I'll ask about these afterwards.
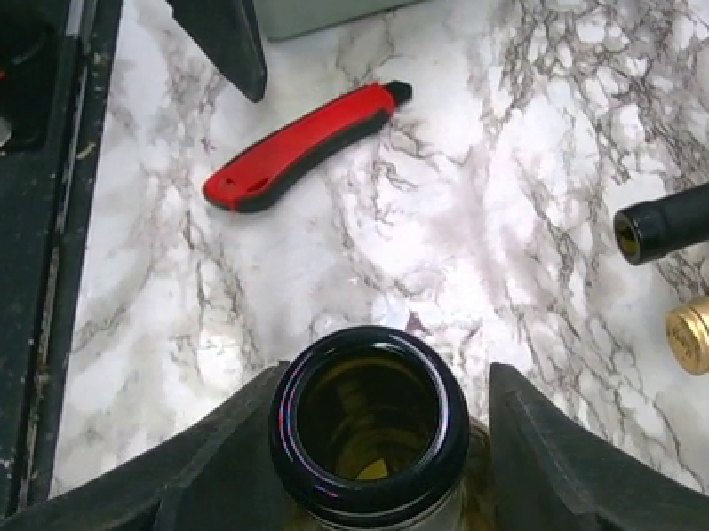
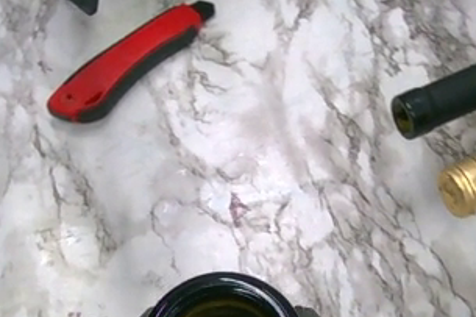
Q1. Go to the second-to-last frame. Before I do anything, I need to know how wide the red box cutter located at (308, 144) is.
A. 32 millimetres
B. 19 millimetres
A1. A

